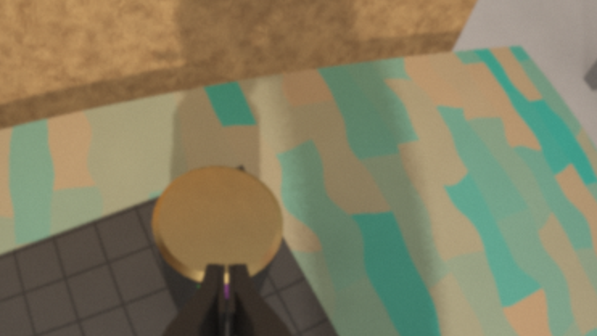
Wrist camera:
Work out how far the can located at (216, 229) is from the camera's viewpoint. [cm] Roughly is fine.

Around 23 cm.

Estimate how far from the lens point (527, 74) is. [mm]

551 mm or so.

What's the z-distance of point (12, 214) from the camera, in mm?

Looks like 313 mm.

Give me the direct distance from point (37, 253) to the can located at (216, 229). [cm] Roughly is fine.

I get 19 cm.

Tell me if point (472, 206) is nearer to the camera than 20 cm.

no

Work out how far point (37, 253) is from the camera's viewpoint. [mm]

Close to 300 mm.

